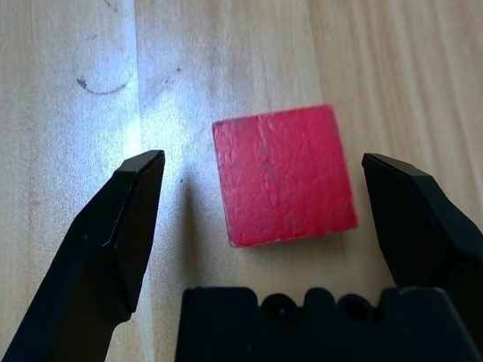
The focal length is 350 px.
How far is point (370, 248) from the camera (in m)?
0.136
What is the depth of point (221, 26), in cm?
16.1
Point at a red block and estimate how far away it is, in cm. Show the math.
Location: (283, 172)
Edges: (274, 112), (294, 238)
Size in the image = sqrt((294 - 274)^2 + (238 - 112)^2) = 128 px
Actual size: about 3.9 cm
Depth = focal length * actual size / size in the image = 350 * 3.9 / 128 = 10.7 cm
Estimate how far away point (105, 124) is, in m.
0.152
